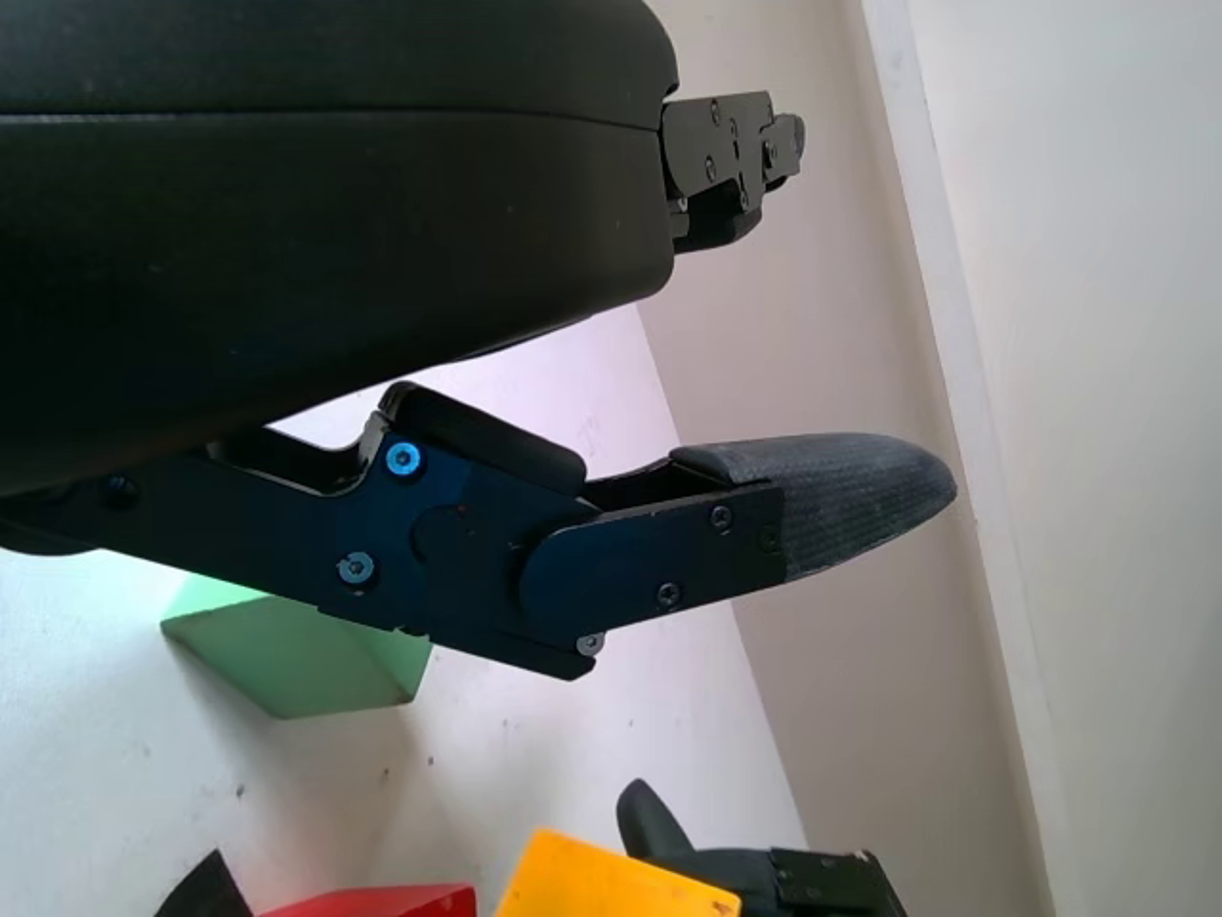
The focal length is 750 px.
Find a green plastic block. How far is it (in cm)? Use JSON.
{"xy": [298, 660], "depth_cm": 17.2}
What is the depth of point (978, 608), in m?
0.618
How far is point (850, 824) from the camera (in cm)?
71.0
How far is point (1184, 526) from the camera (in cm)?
58.2
